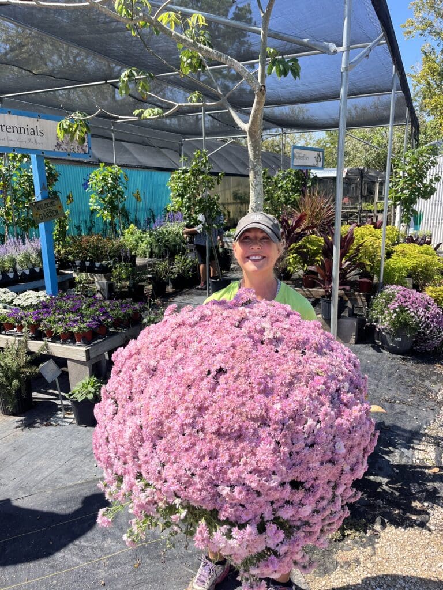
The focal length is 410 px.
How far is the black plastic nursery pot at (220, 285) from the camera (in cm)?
655.1
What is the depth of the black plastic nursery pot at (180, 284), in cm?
718.0
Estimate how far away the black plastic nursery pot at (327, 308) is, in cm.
486.3
